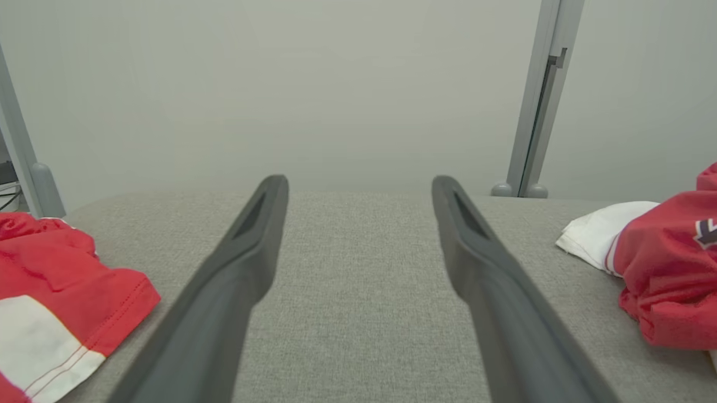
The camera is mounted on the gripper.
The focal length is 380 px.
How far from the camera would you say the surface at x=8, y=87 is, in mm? 705
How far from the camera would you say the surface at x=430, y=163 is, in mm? 714
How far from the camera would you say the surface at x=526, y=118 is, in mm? 659
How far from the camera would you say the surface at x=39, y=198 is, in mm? 823
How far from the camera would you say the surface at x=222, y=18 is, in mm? 610
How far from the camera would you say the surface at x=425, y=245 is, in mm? 346
